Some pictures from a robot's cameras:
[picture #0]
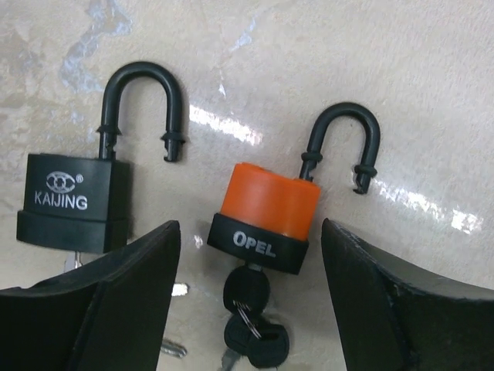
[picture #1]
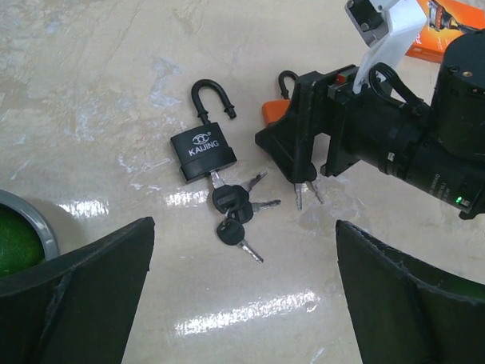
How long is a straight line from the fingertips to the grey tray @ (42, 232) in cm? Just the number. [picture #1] 16.8
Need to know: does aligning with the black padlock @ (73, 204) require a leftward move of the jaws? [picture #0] Yes
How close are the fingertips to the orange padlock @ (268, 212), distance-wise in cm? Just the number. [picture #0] 1.8
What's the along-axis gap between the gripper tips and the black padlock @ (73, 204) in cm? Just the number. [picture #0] 0.9
